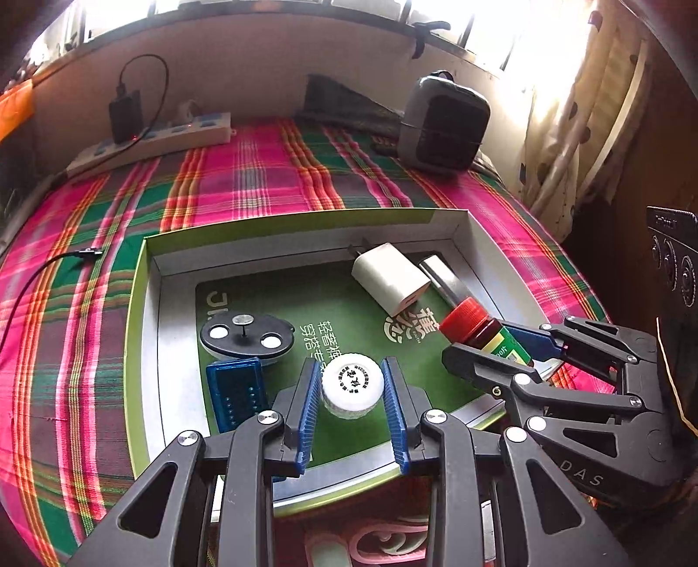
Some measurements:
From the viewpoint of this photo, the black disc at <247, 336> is 0.119 meters away.
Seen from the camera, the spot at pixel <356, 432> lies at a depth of 0.120 meters.
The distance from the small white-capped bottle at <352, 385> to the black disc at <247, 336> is 0.054 meters.
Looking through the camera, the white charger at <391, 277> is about 0.158 meters away.
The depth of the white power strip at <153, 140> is 0.228 meters.
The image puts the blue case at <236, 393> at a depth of 0.093 meters.
